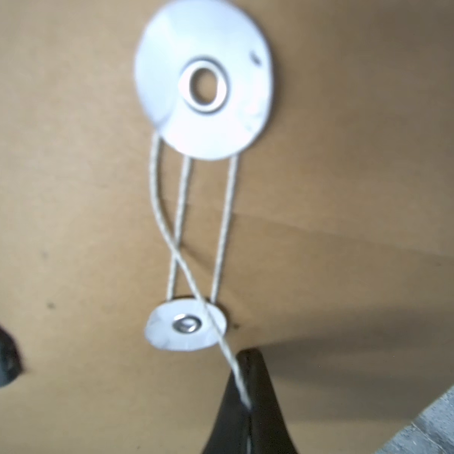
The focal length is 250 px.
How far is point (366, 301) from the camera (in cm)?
8.3
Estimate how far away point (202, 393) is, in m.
0.106
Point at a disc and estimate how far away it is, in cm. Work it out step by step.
Position in the image: (200, 35)
Opposite edges: (135, 80), (272, 80)
Apparent span = 272 - 135 = 137 px
Actual span: about 2.7 cm
Distance from the camera = focal length * actual span / apparent span = 250 * 2.7 / 137 = 4.9 cm
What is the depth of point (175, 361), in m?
0.095
